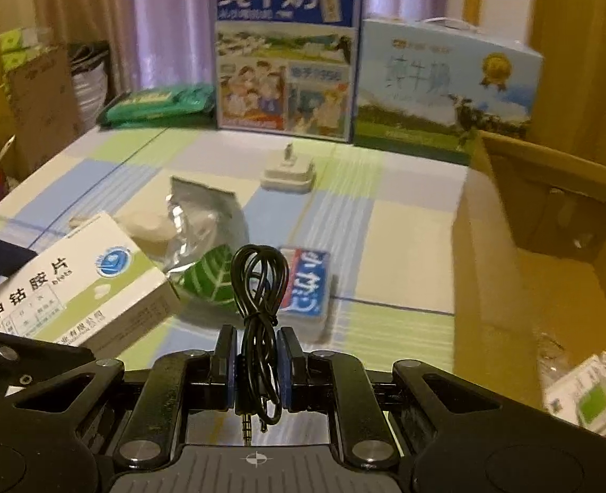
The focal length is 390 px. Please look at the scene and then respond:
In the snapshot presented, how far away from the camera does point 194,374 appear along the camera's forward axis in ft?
0.298

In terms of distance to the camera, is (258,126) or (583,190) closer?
(583,190)

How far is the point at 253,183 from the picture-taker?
20.05 inches

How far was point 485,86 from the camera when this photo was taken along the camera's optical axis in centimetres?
50.2

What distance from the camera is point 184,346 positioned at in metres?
0.307

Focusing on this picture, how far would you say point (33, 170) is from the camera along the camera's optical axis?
1046mm

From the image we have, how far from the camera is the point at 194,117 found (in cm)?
62.5

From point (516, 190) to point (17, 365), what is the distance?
0.449 meters

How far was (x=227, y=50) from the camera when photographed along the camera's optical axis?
54.6 cm

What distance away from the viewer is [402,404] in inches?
3.12

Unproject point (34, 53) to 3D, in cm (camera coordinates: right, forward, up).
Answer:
(-93.4, 105.7, 69.7)

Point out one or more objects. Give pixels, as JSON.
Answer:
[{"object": "small white-and-green packet", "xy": [591, 399]}, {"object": "coiled black audio cable", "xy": [257, 293]}]

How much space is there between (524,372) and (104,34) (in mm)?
1858

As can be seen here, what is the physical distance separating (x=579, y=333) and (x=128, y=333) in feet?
1.335

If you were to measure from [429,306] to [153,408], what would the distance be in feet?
1.084

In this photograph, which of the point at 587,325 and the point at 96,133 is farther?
the point at 96,133

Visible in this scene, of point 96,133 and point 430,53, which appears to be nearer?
point 430,53

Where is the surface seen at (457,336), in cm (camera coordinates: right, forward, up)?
(13.4, 32.0, -7.6)
